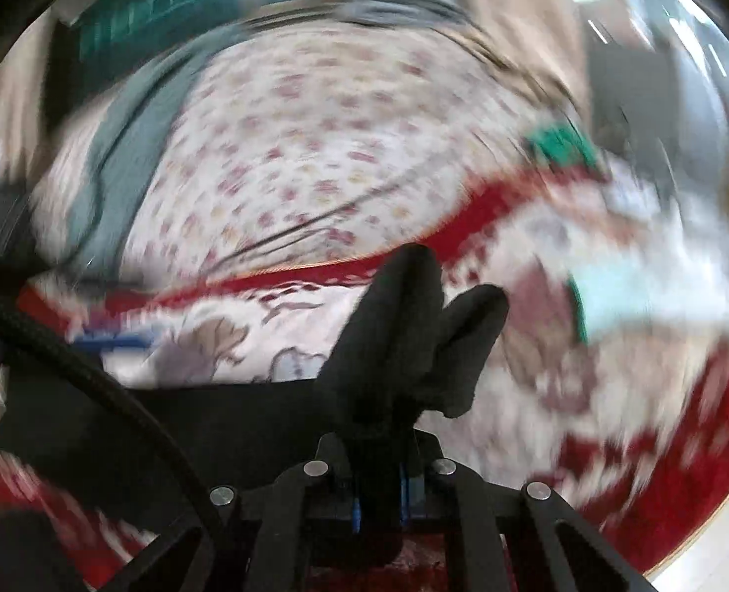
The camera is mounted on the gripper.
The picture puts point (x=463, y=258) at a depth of 0.409m.
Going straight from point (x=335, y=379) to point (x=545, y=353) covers 0.217m.
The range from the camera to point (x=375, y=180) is 0.510m.
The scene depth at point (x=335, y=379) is 0.081m.
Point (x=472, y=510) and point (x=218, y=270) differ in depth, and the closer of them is point (x=472, y=510).
